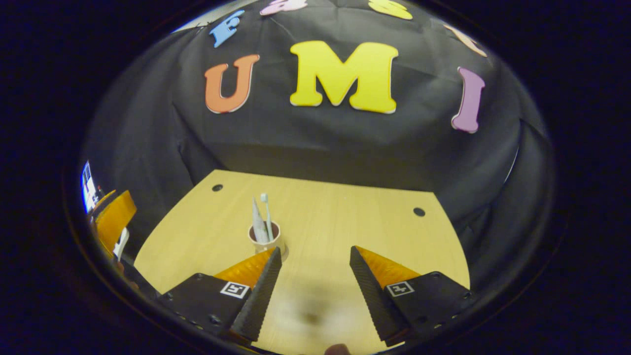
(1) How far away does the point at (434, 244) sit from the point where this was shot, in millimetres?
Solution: 368
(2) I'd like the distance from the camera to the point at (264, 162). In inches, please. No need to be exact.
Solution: 24
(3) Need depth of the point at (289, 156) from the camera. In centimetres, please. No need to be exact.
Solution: 57
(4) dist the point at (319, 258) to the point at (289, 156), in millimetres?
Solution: 402
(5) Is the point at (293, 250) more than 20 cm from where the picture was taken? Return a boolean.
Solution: true
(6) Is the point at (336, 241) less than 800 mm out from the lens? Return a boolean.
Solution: true
